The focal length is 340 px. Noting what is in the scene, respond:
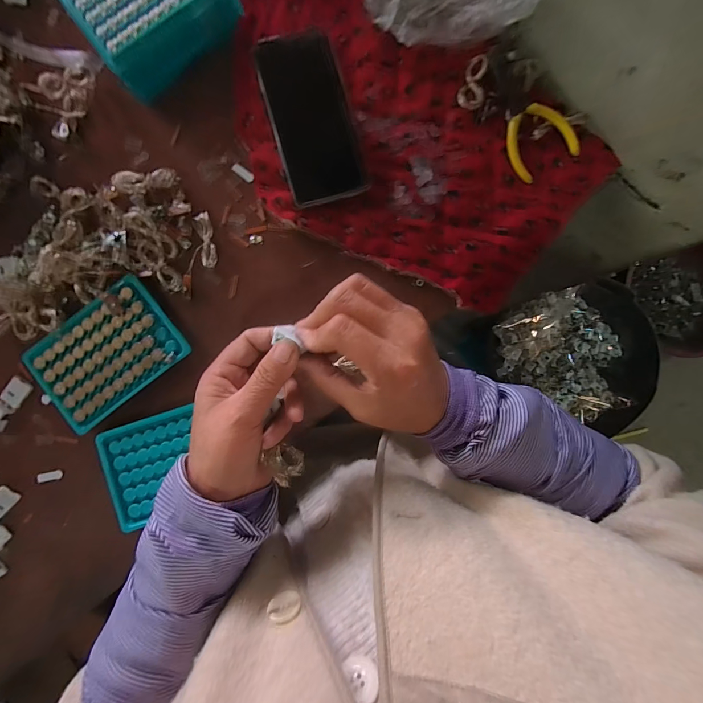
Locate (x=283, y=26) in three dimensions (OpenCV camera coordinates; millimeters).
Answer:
(-69, -328, 341)

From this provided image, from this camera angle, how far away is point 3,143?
32.6 centimetres

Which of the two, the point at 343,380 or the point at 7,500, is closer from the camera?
the point at 343,380

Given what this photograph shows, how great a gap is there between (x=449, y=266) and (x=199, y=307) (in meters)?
0.248

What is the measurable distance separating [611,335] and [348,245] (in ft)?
2.990

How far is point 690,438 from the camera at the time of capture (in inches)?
49.48

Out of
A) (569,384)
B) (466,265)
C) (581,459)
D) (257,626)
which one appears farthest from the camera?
(569,384)

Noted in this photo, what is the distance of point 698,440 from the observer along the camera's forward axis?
1245mm

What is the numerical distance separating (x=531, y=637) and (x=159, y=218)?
41.3 centimetres

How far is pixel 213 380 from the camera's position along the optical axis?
24.3 centimetres

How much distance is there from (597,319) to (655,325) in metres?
0.335

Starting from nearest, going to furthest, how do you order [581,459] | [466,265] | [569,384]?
[581,459] → [466,265] → [569,384]

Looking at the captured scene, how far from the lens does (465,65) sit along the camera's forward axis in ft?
1.088

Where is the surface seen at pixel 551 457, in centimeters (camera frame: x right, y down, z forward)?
(15.8, 8.4, 26.6)

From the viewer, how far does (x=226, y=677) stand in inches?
7.62

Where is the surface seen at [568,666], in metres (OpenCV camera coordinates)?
(0.097, 0.142, 0.152)

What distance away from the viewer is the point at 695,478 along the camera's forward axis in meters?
1.249

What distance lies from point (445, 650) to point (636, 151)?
0.427 m

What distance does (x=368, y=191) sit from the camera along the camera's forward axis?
0.329m

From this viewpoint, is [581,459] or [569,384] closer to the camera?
[581,459]

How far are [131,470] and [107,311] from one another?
0.153 m

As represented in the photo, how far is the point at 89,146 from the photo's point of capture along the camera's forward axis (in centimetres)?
34.2
